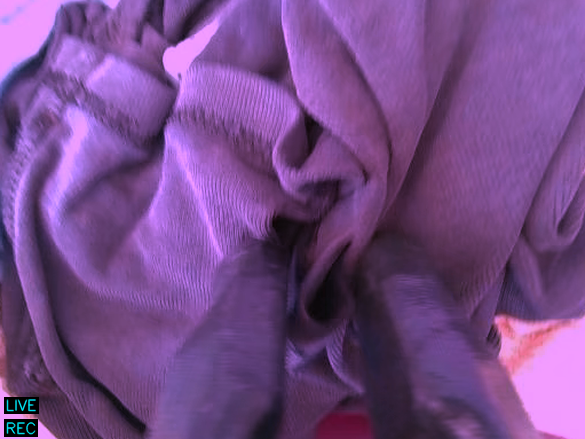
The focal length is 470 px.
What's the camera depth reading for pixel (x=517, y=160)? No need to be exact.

approximately 9 centimetres

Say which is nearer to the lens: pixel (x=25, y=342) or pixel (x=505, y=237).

pixel (x=505, y=237)

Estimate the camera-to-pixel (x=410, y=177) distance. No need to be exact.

approximately 9 centimetres

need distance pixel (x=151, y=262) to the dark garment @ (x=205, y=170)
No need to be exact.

approximately 3 centimetres

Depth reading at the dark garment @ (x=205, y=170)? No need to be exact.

approximately 10 centimetres

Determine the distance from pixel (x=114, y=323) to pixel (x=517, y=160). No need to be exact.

approximately 10 centimetres

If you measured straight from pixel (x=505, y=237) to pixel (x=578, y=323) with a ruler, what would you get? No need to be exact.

approximately 4 centimetres

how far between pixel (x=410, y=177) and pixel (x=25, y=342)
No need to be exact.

approximately 11 centimetres

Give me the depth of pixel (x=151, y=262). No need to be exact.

approximately 11 centimetres

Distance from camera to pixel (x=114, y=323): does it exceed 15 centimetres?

nope

